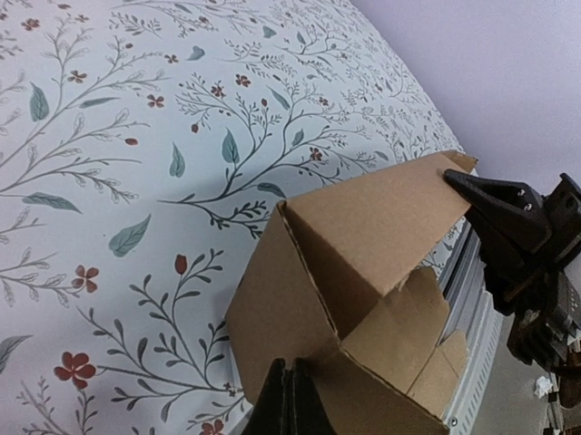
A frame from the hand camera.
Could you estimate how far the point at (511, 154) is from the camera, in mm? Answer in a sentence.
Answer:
From the lens, the point at (511, 154) is about 592 mm away.
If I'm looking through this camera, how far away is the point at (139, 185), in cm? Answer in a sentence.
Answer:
The depth of the point at (139, 185) is 17.0 cm.
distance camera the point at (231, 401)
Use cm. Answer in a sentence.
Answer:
The distance between the lens and the point at (231, 401) is 14.7 cm.
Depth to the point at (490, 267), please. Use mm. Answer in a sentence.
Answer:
Along the camera's viewing axis, the point at (490, 267) is 196 mm out.
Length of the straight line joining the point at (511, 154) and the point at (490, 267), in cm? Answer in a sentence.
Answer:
The point at (511, 154) and the point at (490, 267) are 57.6 cm apart.
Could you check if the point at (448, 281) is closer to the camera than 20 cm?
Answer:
Nope.
